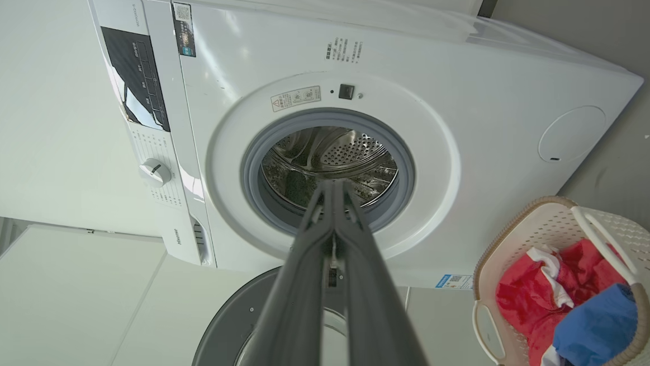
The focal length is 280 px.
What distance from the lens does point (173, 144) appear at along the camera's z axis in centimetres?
48.2

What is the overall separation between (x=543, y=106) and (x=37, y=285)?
6.106 feet

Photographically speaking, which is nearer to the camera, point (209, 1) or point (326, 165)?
point (209, 1)

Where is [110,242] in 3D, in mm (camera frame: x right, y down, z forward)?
(-1110, 308, 1426)

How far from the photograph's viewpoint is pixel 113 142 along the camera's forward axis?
111.5 cm

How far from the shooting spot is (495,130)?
442mm

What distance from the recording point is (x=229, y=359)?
1.868 feet

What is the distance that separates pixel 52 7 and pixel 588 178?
148.2cm

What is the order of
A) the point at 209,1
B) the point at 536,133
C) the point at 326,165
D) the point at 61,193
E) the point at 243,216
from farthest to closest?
the point at 61,193, the point at 326,165, the point at 243,216, the point at 536,133, the point at 209,1

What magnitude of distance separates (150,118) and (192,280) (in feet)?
3.355

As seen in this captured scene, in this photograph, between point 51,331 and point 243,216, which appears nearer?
point 243,216

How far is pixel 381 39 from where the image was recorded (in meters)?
0.358

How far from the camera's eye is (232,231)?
0.619 meters

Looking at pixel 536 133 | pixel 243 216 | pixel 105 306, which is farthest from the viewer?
pixel 105 306

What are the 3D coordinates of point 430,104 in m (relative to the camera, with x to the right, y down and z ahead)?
(0.161, -0.120, 0.414)

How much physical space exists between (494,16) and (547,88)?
0.602m

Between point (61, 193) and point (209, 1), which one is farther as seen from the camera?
point (61, 193)

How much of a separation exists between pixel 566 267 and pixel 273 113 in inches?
22.28

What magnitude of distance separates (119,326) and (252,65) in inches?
47.50

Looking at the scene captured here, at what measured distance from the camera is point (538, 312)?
0.483m

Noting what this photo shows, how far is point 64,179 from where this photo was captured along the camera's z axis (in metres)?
1.265

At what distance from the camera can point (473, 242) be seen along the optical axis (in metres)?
0.628

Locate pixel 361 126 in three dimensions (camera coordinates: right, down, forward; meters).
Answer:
(0.062, -0.095, 0.462)
